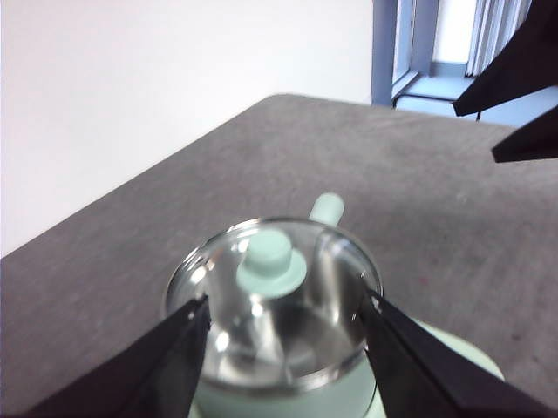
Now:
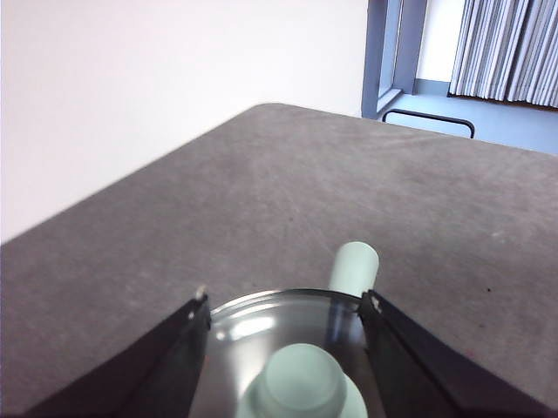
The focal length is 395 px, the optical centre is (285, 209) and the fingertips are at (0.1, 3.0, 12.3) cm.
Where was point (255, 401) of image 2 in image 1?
[246, 263]
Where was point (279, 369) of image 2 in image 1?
[256, 243]
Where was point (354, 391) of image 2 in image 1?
[298, 254]
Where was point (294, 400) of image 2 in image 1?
[262, 255]
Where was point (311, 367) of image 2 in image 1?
[274, 242]
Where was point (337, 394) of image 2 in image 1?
[287, 253]
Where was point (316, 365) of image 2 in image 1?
[276, 241]
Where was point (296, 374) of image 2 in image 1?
[264, 244]
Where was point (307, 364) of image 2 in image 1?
[272, 241]
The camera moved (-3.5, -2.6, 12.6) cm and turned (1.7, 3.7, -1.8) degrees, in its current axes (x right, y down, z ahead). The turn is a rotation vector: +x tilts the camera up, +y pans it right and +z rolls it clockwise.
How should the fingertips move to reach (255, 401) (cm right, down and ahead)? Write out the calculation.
Same point in image 1: (246, 263)
Lens distortion: small
With the camera's turn undone = (246, 263) rotated by (-1.7, -3.7, 1.8) degrees = (218, 274)
Parallax in y = 274 − 401 = -127 px
Pixels from centre = 274 − 209 = 65 px
Depth = (focal length × move down − pixels from centre × move ahead) ÷ parallax = (395 × (-2.6) − 65 × 12.6) ÷ (-127) = (-1027 − 819) ÷ (-127) = -1846 ÷ (-127) = 14.5 cm
Right of the camera = (x − centre x) × depth ÷ focal length = (255 − 285) × 14.5 ÷ 395 = -1.1 cm
Down from the camera = (y − centre y) × depth ÷ focal length = (401 − 209) × 14.5 ÷ 395 = 7.0 cm
From the fingertips = (right, down, depth) − fingertips = (-1.1, 7.0, 14.5) − (0.1, 3.0, 12.3) = (-1.2, 4.0, 2.2) cm
Between the fingers? no
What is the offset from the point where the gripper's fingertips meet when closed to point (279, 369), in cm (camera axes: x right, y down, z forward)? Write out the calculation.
Same point in image 1: (256, 243)
Lens distortion: small
With the camera's turn undone = (256, 243) rotated by (-1.7, -3.7, 1.8) degrees = (229, 254)
Parallax in y = 254 − 369 = -115 px
Pixels from centre = 254 − 209 = 45 px
Depth = (focal length × move down − pixels from centre × move ahead) ÷ parallax = (395 × (-2.6) − 45 × 12.6) ÷ (-115) = (-1027 − 567) ÷ (-115) = -1594 ÷ (-115) = 13.9 cm
Right of the camera = (x − centre x) × depth ÷ focal length = (279 − 285) × 13.9 ÷ 395 = -0.2 cm
Down from the camera = (y − centre y) × depth ÷ focal length = (369 − 209) × 13.9 ÷ 395 = 5.6 cm
From the fingertips = (right, down, depth) − fingertips = (-0.2, 5.6, 13.9) − (0.1, 3.0, 12.3) = (-0.3, 2.6, 1.6) cm
Between the fingers? no
